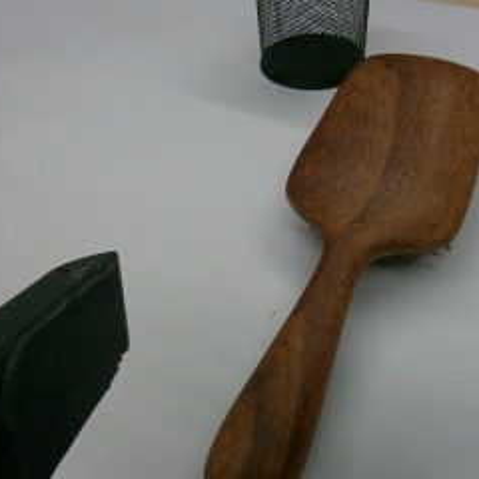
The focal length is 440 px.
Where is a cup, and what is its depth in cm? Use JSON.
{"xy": [314, 30], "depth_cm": 28.8}
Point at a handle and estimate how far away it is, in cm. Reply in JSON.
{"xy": [264, 440], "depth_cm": 13.4}
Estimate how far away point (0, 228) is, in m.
0.230
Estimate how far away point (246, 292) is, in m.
0.199
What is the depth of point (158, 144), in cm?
27.8
